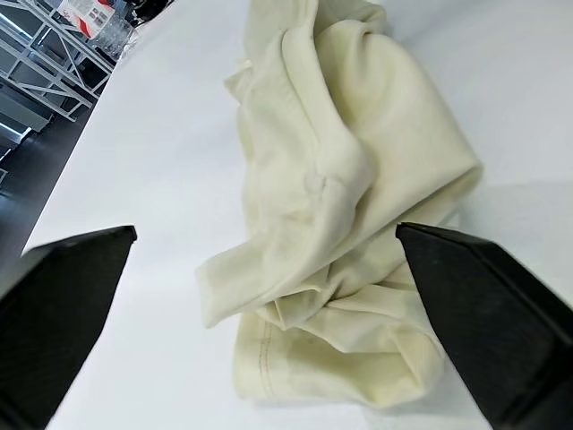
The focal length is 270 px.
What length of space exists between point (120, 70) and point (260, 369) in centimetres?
76.8

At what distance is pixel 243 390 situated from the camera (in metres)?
0.144

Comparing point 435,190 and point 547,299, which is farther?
point 435,190

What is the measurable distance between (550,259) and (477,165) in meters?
0.051

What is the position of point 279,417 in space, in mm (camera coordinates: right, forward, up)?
(-3, 143, -100)

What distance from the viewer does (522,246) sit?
116 millimetres

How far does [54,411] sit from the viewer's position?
60 mm

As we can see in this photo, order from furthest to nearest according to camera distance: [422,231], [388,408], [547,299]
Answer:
[388,408], [422,231], [547,299]

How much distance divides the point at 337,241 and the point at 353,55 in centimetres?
10.4

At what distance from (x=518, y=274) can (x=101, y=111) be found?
2.448ft

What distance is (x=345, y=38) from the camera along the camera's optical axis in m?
0.149

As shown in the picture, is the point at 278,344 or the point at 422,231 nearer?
the point at 422,231

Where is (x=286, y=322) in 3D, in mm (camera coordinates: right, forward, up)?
(1, 122, -43)

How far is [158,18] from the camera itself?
0.631 meters

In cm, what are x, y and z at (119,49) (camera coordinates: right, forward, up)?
(-38.8, 63.6, 41.5)

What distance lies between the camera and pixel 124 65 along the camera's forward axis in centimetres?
63.4

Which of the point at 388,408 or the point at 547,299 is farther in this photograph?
the point at 388,408

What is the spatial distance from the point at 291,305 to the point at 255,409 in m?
0.076

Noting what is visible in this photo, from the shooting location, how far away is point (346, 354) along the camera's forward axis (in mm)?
126

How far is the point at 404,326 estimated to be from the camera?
0.110 meters

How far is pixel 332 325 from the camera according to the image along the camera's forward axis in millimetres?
122

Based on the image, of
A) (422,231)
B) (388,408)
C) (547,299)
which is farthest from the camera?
(388,408)

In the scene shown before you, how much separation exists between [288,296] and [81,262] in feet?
0.259
